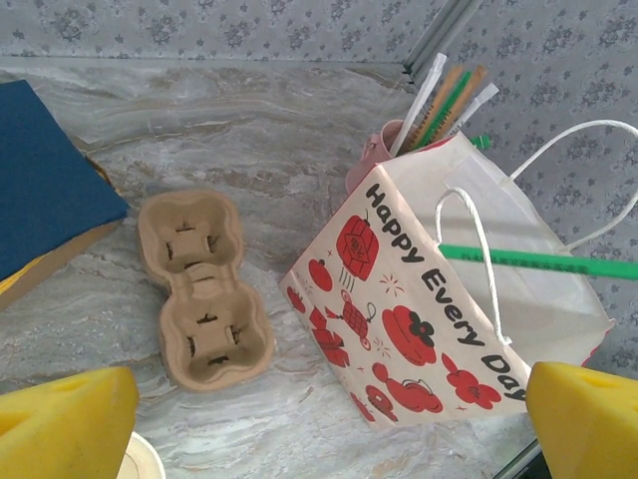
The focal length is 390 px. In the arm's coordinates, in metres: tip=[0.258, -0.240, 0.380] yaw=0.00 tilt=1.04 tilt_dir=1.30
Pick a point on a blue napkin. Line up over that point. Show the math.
Blue napkin: at (54, 197)
Going straight down, the gripper lands at: (178, 448)
Offset right in the picture ≈ -0.161 m
Offset up in the picture ≈ 0.208 m
Picture right, in the arm's axes = (cos(yaw), sin(yaw)) = (cos(0.00), sin(0.00)) = (1.000, 0.000)
Picture up, in the arm's axes = (-sin(yaw), cos(yaw)) = (0.000, 1.000)
Move = offset right × picture right + offset up × picture up = -0.161 × (1.000, 0.000) + 0.208 × (0.000, 1.000) = (-0.161, 0.208) m
Target = tip + move = (0.258, -0.240) + (-0.161, 0.208) = (0.097, -0.032) m
Length of the move = √((-0.161)² + 0.208²) = 0.263 m
Lined up to begin with (within 0.02 m)? 0.263 ≥ 0.02, so no
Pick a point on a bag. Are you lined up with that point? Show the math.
Bag: at (393, 313)
Going straight down, the gripper lands at: (178, 448)
Offset right in the picture ≈ 0.137 m
Offset up in the picture ≈ 0.096 m
Picture right, in the arm's axes = (cos(yaw), sin(yaw)) = (cos(0.00), sin(0.00)) = (1.000, 0.000)
Picture up, in the arm's axes = (-sin(yaw), cos(yaw)) = (0.000, 1.000)
Move = offset right × picture right + offset up × picture up = 0.137 × (1.000, 0.000) + 0.096 × (0.000, 1.000) = (0.137, 0.096) m
Target = tip + move = (0.258, -0.240) + (0.137, 0.096) = (0.395, -0.144) m
Length of the move = √(0.137² + 0.096²) = 0.167 m
Lined up (within 0.02 m)? 0.167 ≥ 0.02, so no
